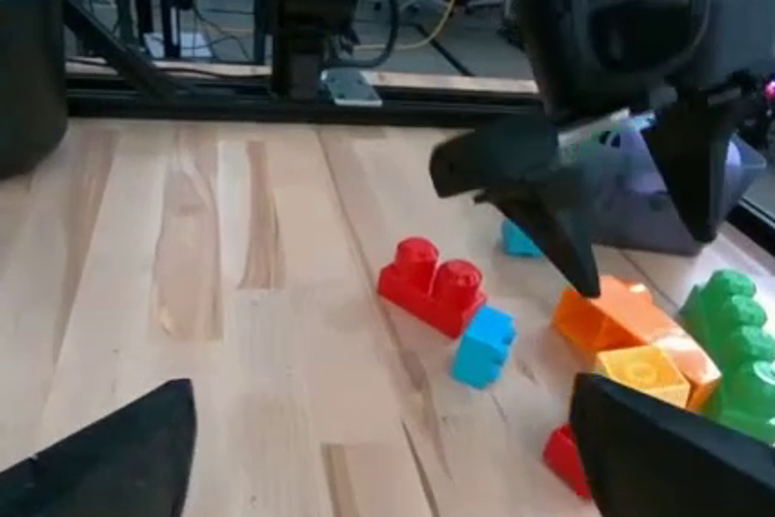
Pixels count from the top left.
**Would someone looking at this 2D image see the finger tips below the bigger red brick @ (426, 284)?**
Yes.

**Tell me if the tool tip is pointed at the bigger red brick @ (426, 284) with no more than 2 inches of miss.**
no

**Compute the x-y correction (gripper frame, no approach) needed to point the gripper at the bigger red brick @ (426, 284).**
The alignment correction needed for the bigger red brick @ (426, 284) in the tool frame is 4.3 centimetres to the right and 6.2 centimetres down.

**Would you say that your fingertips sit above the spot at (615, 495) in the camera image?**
Yes.

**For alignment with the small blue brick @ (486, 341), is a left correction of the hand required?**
no

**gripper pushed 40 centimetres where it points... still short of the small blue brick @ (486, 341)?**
no

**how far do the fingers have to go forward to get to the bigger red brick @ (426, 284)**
The bigger red brick @ (426, 284) is 25.8 centimetres ahead.

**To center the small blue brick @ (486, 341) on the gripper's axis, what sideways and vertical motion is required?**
Aligning the claw with the small blue brick @ (486, 341) in the tool frame takes 6.7 centimetres to the right and 7.2 centimetres down.

